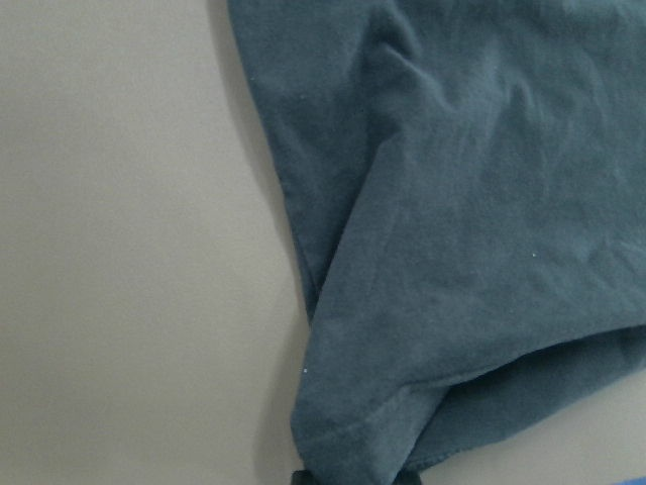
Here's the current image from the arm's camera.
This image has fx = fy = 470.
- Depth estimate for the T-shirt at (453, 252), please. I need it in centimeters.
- 17.8 centimeters
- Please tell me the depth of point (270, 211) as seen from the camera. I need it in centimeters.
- 16.9 centimeters
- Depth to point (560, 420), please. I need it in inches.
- 7.6 inches
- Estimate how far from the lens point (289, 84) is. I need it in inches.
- 6.6 inches
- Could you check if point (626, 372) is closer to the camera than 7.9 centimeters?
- no
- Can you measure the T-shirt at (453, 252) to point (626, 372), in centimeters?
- 9.5 centimeters
